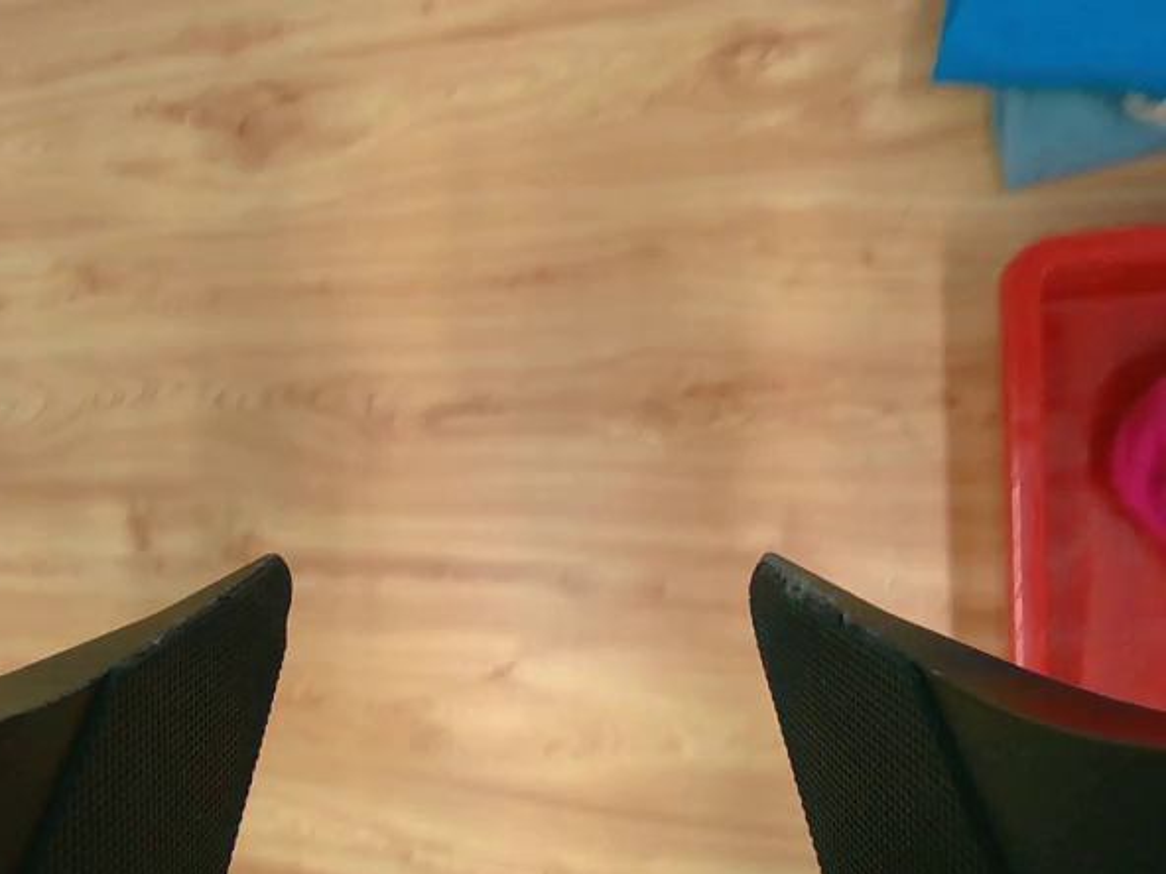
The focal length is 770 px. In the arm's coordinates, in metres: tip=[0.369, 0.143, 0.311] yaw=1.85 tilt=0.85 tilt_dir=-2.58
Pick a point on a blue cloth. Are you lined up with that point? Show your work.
Blue cloth: at (1050, 132)
Where the gripper would land if lowered straight down: (683, 476)
Gap right in the image ≈ 0.166 m
Gap up in the image ≈ 0.162 m
Image right, in the arm's axes = (cos(yaw), sin(yaw)) = (cos(1.85), sin(1.85)) = (-0.276, 0.961)
Image up, in the arm's axes = (-sin(yaw), cos(yaw)) = (-0.961, -0.276)
Move = gap right * image right + gap up * image up = 0.166 * (-0.276, 0.961) + 0.162 * (-0.961, -0.276) = (-0.201, 0.115) m
New position = tip + move = (0.369, 0.143) + (-0.201, 0.115) = (0.168, 0.258) m
Distance to move = sqrt((-0.201)^2 + 0.115^2) = 0.232 m
Lined up (within 0.02 m)? 0.232 >= 0.02, so no
